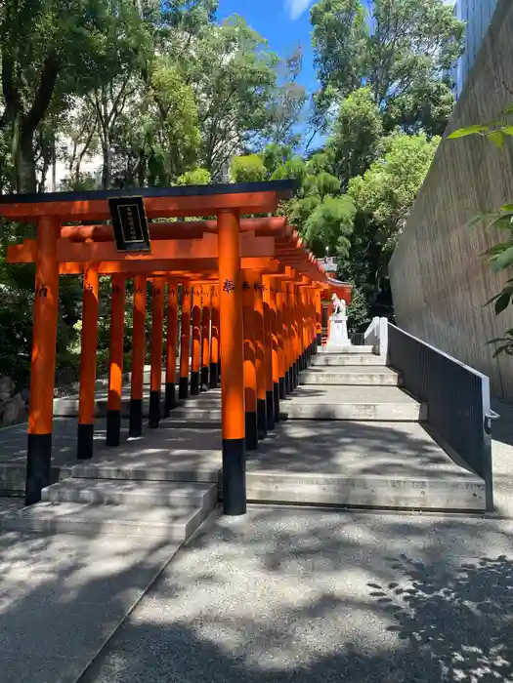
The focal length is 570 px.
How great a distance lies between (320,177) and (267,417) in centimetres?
2573

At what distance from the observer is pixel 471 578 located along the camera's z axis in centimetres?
356

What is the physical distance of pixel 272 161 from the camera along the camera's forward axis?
30781 mm

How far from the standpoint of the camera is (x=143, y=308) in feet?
23.6

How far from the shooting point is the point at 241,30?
31203 millimetres

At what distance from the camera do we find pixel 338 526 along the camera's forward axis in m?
4.54

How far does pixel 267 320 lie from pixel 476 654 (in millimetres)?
5342

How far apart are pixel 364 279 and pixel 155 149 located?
16.5 m

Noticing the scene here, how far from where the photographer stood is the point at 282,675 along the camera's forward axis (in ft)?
8.43

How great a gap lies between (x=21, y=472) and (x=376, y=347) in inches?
461

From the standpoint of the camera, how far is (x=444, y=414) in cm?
672

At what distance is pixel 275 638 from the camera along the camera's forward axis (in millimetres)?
2879

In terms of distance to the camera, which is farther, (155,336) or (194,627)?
(155,336)

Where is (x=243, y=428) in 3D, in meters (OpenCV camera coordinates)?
(-0.11, 0.76, 4.94)

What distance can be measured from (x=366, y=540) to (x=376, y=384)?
728 centimetres

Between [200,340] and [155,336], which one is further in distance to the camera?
[200,340]

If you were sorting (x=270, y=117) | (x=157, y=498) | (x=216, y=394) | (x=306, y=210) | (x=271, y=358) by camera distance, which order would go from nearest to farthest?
(x=157, y=498)
(x=271, y=358)
(x=216, y=394)
(x=306, y=210)
(x=270, y=117)

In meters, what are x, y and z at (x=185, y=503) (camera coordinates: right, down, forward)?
(-0.60, 1.37, 4.76)

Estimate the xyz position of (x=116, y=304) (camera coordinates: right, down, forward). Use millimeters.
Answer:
(-1654, -434, 6691)

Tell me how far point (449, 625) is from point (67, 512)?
121 inches

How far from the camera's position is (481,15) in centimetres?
2894

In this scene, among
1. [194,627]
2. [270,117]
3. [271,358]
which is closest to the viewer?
[194,627]

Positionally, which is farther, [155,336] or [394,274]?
[394,274]
